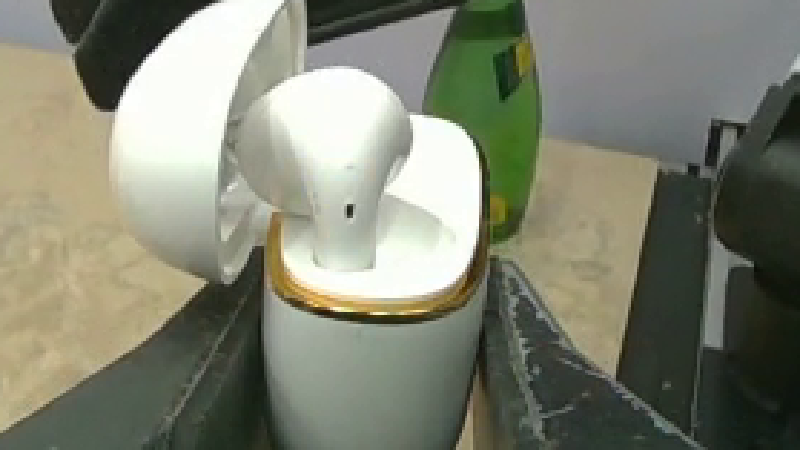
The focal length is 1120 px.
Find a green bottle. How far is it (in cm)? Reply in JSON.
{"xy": [483, 81], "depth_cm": 60.3}
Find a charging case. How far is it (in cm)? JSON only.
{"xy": [368, 348], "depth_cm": 10.4}
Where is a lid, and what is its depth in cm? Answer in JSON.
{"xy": [196, 216], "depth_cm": 10.2}
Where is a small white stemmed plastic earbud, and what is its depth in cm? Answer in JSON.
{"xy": [322, 144], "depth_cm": 10.7}
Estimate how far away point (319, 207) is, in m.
0.106
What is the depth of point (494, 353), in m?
0.106
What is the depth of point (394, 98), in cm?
11.4
